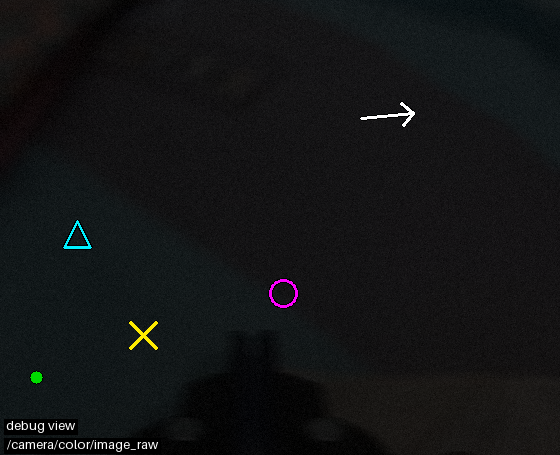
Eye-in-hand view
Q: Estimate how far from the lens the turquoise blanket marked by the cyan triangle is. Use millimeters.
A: 177
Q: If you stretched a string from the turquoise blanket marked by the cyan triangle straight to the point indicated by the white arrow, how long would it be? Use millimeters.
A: 165
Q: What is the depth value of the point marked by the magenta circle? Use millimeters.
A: 147
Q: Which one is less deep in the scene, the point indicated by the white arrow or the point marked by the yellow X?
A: point marked by the yellow X
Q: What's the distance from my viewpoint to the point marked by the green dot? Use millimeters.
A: 136
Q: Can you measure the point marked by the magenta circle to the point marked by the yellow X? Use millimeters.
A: 50
